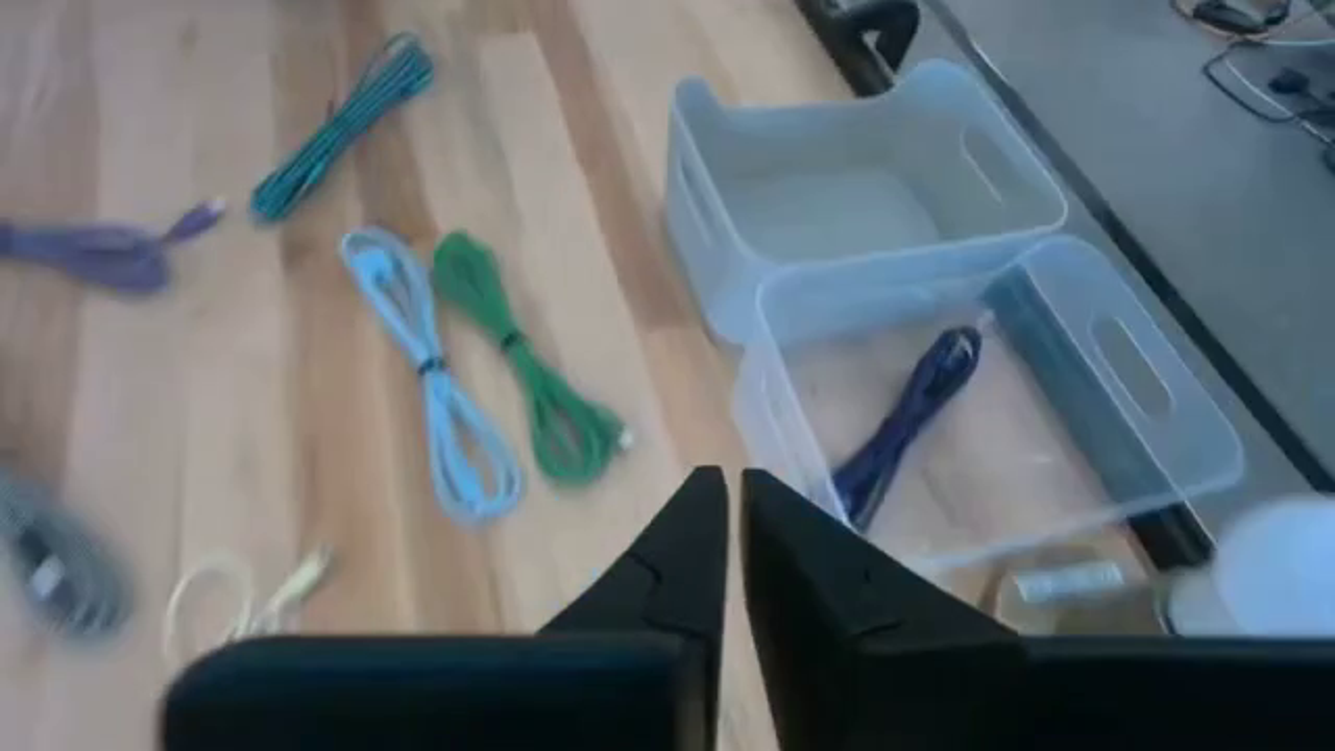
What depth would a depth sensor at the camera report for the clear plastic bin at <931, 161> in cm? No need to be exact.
44
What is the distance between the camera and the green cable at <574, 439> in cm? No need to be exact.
33
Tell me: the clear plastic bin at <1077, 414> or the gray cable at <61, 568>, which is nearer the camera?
gray cable
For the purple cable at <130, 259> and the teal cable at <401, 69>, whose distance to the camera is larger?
teal cable
